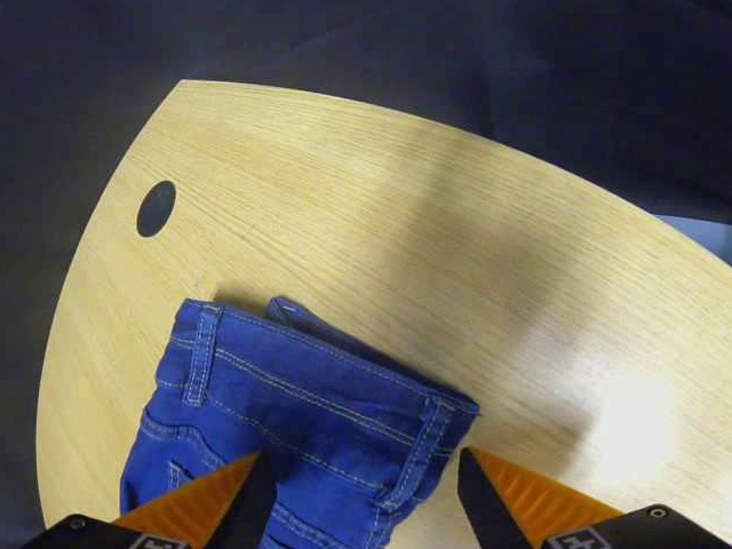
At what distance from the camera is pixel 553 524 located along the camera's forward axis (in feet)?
0.226

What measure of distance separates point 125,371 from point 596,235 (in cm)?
33.3

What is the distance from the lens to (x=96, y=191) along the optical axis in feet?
1.045

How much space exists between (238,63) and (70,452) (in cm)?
55.8

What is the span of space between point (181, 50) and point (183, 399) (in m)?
0.395

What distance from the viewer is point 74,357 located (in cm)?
28.7

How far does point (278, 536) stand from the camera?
0.452 ft

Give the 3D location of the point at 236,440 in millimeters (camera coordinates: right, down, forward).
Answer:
(-65, 94, 157)

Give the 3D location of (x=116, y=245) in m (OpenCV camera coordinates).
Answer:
(-0.234, -0.037, 0.285)

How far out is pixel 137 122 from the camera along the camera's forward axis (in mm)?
318

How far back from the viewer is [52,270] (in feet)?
0.995

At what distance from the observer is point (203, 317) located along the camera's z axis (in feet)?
0.566

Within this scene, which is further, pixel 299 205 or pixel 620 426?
pixel 299 205

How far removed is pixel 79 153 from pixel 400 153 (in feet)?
1.078

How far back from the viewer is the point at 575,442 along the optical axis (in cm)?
12.0

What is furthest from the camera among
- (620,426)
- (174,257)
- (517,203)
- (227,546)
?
(174,257)

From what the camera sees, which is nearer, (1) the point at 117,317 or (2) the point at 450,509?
(2) the point at 450,509
